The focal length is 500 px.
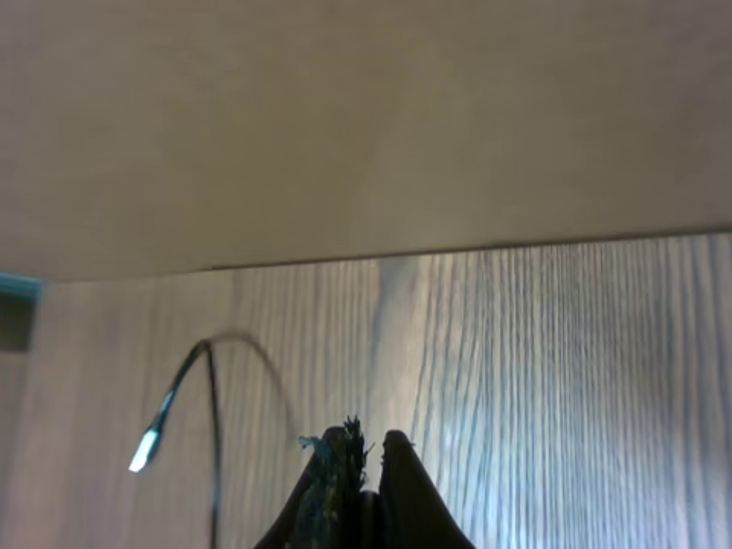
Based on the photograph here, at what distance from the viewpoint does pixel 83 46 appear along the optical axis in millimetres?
123

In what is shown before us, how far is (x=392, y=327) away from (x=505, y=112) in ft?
0.613

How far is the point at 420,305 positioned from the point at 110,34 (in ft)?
0.732

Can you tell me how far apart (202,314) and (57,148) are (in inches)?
8.71

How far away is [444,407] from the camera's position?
0.940 ft

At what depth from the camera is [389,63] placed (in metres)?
0.124

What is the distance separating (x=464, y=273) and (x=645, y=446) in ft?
0.423

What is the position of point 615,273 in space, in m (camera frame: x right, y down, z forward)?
(0.132, 0.000, 0.258)

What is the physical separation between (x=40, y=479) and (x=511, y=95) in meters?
0.500

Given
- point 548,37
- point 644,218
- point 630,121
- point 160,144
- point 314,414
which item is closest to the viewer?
point 548,37

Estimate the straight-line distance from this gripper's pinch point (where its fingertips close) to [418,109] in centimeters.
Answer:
9.7

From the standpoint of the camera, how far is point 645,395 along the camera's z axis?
24.1cm

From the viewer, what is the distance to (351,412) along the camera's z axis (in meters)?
0.314

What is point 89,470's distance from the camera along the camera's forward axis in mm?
412

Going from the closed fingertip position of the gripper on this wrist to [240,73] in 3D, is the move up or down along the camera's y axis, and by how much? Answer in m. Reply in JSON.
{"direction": "up", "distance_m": 0.087}

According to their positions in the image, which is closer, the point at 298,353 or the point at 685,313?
the point at 685,313

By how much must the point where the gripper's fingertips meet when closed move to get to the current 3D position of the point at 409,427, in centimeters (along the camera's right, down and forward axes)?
(2.4, 5.7, 19.9)

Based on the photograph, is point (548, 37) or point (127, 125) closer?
point (548, 37)

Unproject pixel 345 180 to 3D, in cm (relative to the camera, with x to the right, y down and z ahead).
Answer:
(-0.8, -3.7, 19.8)

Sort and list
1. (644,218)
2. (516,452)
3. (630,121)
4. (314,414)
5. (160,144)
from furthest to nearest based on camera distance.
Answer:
(314,414) > (516,452) > (644,218) > (160,144) > (630,121)

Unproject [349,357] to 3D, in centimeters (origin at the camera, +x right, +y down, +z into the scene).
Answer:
(-1.0, 5.4, 32.1)

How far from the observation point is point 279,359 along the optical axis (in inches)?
13.61

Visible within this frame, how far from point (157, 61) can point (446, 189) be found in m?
0.118

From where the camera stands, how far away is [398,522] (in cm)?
6.1

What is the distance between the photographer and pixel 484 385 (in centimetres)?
27.9

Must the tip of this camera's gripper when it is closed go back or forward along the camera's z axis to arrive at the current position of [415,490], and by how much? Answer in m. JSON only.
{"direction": "back", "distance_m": 0.028}

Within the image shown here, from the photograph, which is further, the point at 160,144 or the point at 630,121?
the point at 160,144
